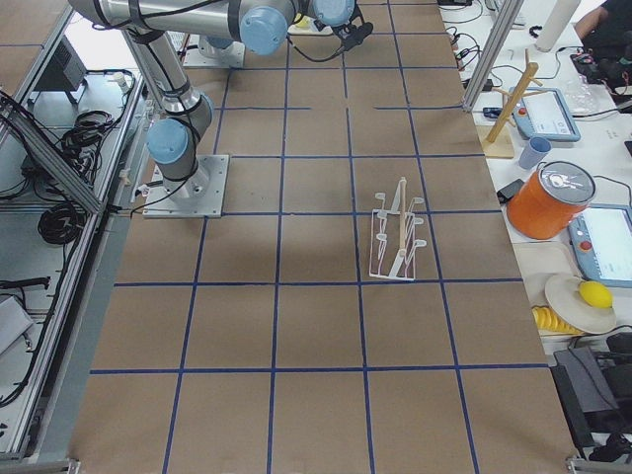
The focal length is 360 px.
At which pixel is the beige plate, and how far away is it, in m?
(564, 294), 1.086 m
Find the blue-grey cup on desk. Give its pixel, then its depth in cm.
(537, 148), 130.8 cm
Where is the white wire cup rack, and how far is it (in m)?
(391, 229), 1.145 m
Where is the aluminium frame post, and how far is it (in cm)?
(504, 24), 111.2 cm
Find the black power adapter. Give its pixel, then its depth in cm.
(504, 195), 125.5 cm
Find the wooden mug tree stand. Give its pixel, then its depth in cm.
(499, 142), 140.7 cm
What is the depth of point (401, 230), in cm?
94.5
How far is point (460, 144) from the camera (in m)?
1.316
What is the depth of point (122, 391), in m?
0.919
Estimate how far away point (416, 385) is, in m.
0.924
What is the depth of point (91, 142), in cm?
218.1
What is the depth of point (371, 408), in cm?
89.8
